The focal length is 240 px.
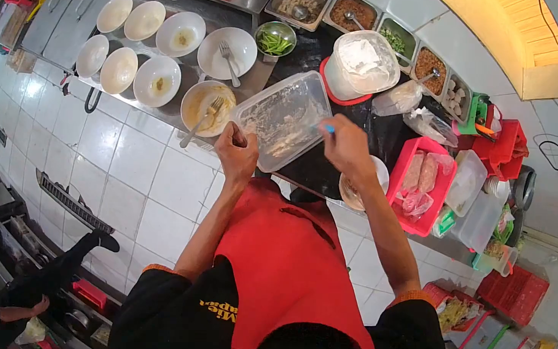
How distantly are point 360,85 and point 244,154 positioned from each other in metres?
0.338

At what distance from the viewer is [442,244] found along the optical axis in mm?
829

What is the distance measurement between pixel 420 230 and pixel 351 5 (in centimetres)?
78.4

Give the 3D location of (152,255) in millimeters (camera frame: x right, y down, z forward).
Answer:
(-977, 623, 1548)

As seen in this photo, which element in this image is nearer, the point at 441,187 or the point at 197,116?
the point at 197,116

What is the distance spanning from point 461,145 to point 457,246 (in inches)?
18.71

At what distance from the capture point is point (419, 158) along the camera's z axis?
2.356 feet

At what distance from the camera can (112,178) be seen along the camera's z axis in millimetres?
1460

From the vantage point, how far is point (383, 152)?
725mm

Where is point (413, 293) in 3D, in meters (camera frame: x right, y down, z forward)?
(0.247, 0.221, 0.340)

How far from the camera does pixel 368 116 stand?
2.328 feet

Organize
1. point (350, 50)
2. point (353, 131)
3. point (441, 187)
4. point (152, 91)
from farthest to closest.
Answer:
point (441, 187), point (152, 91), point (350, 50), point (353, 131)

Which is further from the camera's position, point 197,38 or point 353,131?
point 197,38

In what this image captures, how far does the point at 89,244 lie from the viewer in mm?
1436

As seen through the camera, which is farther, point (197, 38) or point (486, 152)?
point (486, 152)

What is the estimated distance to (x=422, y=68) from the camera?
0.611m

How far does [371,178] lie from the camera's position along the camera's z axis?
427mm

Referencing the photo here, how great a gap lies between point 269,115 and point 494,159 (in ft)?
2.911

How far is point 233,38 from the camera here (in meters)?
0.602

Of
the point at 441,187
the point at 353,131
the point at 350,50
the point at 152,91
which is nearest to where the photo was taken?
the point at 353,131

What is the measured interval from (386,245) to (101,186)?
1905 millimetres

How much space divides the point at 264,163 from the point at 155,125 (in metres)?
1.241

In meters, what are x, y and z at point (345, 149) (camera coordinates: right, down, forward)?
(0.126, -0.047, 0.428)
